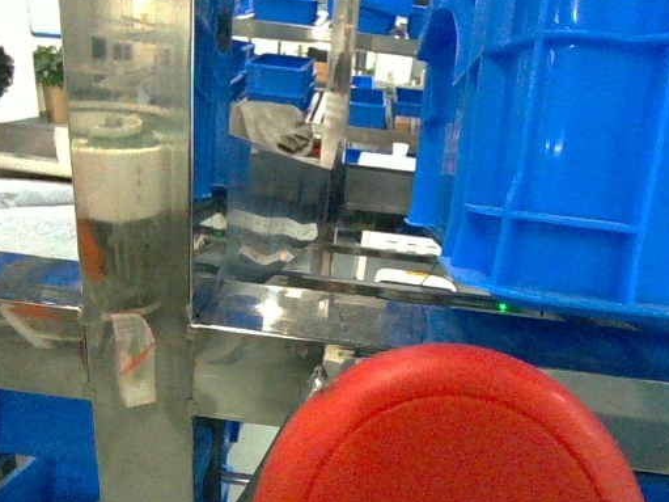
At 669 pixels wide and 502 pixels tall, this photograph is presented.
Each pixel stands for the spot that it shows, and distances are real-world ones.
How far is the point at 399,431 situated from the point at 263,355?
0.122 meters

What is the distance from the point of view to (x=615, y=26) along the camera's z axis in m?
0.138

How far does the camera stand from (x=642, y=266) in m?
0.146

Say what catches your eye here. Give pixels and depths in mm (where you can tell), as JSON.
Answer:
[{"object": "steel post", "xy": [127, 202]}, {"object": "ribbed blue bin", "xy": [612, 136], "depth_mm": 142}]

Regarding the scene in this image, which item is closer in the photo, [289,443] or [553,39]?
[289,443]

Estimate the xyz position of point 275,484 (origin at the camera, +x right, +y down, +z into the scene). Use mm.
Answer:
(-7, 29, 65)

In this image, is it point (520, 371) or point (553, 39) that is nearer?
point (520, 371)

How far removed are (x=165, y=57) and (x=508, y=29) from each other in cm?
10.1

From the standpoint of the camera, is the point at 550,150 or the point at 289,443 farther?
the point at 550,150

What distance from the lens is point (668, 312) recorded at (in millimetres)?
142

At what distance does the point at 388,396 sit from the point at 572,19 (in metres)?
0.121

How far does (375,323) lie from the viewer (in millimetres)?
194

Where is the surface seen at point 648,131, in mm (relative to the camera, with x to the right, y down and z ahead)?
(85, -32, 139)

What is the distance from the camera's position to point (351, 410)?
0.204 feet

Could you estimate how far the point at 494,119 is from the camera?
17.4 cm

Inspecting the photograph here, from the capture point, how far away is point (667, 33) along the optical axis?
0.135 metres

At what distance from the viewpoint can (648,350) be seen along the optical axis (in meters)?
0.184

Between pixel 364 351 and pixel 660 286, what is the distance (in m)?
0.095
